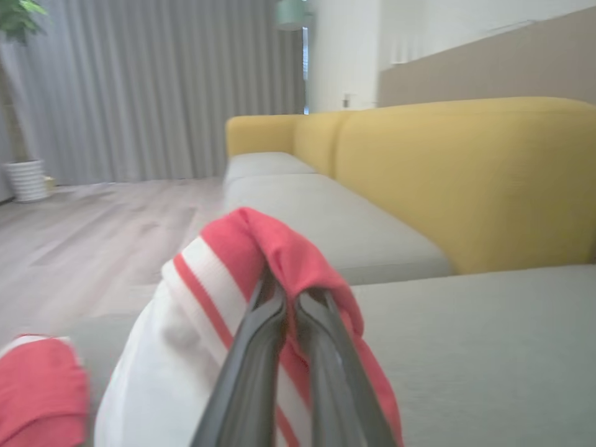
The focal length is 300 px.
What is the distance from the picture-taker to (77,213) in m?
2.33

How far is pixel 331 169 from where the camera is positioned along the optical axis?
177.4 cm

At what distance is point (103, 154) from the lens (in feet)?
11.45

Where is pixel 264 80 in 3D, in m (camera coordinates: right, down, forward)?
(-0.393, -1.686, 3.619)

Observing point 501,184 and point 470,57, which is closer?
point 501,184

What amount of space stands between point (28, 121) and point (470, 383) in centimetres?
440.1

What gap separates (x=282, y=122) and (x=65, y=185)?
2747mm

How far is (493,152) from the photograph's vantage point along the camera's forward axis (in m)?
0.66

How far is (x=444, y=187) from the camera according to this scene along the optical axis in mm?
799

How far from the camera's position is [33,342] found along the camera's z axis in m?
0.30

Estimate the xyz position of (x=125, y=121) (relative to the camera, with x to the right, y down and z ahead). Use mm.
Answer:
(-1991, -1178, 3441)

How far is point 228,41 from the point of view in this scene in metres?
3.42

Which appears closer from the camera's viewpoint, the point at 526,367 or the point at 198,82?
the point at 526,367

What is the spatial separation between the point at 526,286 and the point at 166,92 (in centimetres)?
384.6

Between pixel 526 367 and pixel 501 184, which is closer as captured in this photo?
pixel 526 367

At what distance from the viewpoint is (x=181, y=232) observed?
1.87 m

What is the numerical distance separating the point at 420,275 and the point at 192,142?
352.2 centimetres

